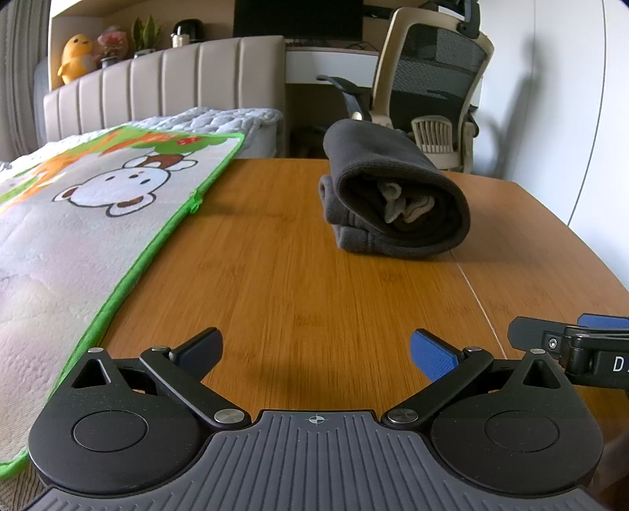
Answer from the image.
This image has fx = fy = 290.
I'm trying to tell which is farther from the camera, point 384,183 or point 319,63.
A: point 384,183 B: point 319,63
B

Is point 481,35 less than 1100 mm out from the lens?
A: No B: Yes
B

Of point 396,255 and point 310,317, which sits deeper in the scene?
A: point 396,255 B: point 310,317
A

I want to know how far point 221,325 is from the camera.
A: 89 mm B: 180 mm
B

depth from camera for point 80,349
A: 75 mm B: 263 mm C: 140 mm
C

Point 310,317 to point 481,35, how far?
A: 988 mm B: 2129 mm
A

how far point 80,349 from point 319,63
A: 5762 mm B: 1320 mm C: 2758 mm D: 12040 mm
B

